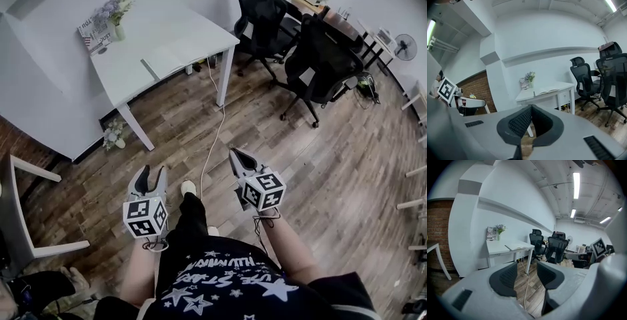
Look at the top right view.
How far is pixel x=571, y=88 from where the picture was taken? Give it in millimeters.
615 millimetres
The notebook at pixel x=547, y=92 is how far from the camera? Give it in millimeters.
595 millimetres
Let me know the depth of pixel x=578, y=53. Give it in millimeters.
1111 millimetres
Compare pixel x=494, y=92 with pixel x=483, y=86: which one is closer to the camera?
pixel x=494, y=92
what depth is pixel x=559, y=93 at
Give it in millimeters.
1183 millimetres
